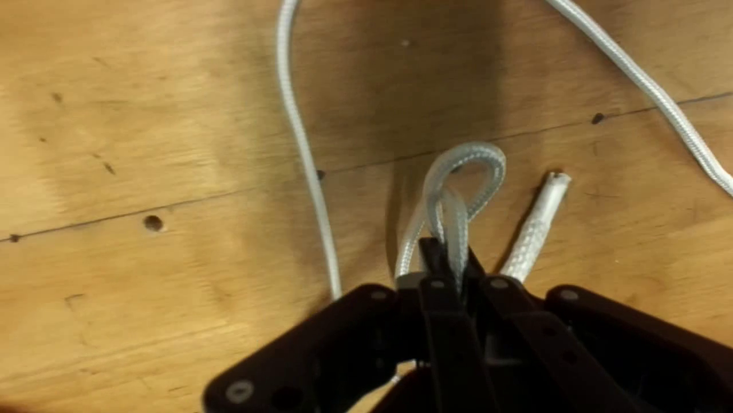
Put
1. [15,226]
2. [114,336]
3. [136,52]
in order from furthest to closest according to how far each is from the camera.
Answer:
[114,336] → [15,226] → [136,52]

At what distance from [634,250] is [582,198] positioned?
0.052 m

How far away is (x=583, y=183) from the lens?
230 mm

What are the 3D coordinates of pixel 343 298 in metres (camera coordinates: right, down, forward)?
(-0.007, 0.025, 0.120)

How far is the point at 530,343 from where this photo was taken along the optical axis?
3.72 inches

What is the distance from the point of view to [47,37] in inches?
7.19

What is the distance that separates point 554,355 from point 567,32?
16.8 centimetres

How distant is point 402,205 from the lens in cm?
22.6

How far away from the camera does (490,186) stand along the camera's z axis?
0.580 feet

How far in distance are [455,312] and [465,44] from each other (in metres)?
0.140

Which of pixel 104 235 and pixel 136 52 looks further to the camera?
pixel 104 235

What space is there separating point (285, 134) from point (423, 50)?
77 millimetres

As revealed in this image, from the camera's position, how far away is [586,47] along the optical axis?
203 millimetres

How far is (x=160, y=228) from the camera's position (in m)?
0.220

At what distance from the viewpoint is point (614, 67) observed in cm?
20.7

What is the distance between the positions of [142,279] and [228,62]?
0.127m

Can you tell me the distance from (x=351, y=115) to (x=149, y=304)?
15.5 cm

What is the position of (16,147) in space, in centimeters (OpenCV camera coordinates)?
(-16.7, -2.9, 19.9)

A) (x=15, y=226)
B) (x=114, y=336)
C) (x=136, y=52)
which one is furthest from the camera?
(x=114, y=336)

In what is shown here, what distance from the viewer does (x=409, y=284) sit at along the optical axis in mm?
134

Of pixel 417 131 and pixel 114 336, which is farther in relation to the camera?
pixel 114 336

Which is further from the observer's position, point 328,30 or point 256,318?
point 256,318

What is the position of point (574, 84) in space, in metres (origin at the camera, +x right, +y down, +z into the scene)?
(0.102, -0.062, 0.209)
